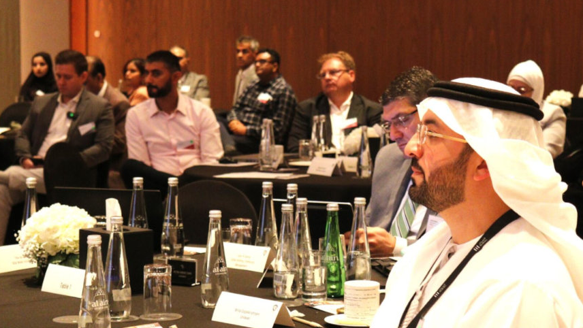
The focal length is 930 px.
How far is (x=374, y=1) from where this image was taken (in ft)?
34.8

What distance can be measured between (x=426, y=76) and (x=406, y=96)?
6.1 inches

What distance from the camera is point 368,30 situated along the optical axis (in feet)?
35.0

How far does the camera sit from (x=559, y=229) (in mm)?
1696

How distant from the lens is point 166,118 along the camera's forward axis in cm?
686

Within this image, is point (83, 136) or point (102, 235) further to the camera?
point (83, 136)

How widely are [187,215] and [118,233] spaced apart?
1.59 meters

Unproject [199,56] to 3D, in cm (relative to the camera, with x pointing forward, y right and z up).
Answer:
(1199, -118, 138)

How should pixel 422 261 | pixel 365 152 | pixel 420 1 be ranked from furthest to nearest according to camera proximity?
pixel 420 1, pixel 365 152, pixel 422 261

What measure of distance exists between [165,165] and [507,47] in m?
4.33

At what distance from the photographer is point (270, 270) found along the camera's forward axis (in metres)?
3.01

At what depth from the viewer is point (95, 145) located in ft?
23.6

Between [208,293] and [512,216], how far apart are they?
3.62ft

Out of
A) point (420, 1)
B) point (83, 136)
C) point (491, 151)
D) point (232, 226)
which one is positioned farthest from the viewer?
point (420, 1)

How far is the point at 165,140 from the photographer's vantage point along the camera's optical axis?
6859 millimetres

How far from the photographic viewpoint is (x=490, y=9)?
9.66 meters

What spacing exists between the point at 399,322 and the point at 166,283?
31.9 inches

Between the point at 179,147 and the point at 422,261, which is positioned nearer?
the point at 422,261

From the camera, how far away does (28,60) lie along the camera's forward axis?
11979 millimetres

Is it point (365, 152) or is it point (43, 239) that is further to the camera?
point (365, 152)

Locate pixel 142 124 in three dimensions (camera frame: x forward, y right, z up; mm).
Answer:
(6855, -1095, 287)

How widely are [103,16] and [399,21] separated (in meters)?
4.24

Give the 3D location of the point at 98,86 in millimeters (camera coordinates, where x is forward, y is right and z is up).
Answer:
(8866, -1825, 731)
